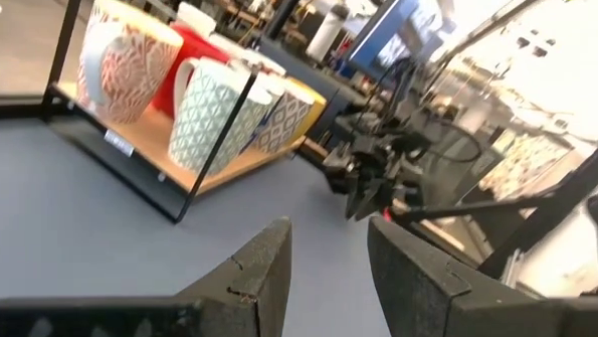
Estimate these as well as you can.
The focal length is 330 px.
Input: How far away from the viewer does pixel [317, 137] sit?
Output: 1.21 m.
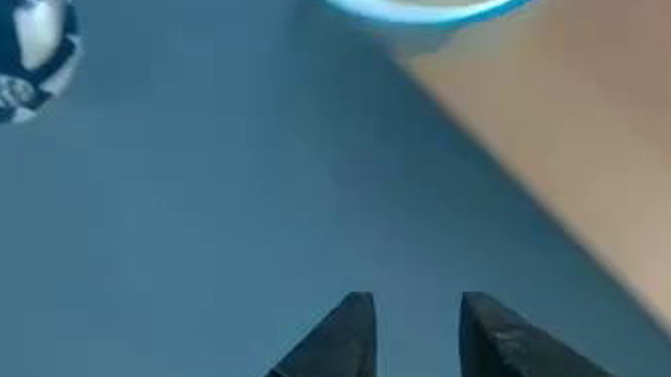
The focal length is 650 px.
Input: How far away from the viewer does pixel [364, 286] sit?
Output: 0.31 m.
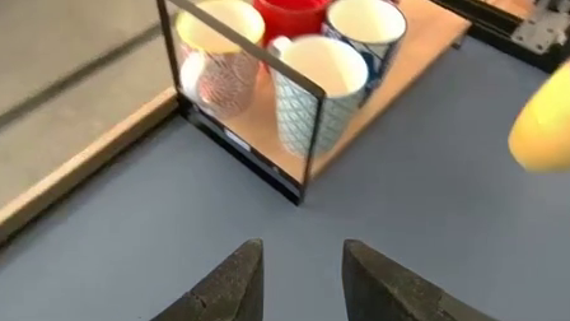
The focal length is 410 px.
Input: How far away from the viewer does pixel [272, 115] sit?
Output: 0.49 m.
